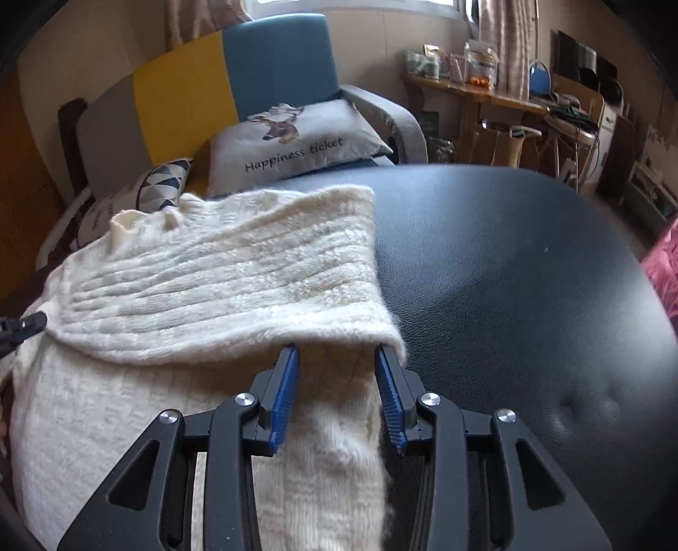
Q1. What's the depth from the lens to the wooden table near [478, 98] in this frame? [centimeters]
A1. 60.7 centimeters

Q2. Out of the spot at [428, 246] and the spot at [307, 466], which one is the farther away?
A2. The spot at [428, 246]

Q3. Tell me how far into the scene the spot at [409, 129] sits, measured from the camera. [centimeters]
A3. 48.8 centimeters

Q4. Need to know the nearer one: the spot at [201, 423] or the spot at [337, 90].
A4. The spot at [201, 423]

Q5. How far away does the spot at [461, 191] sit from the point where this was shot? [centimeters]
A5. 25.3 centimeters

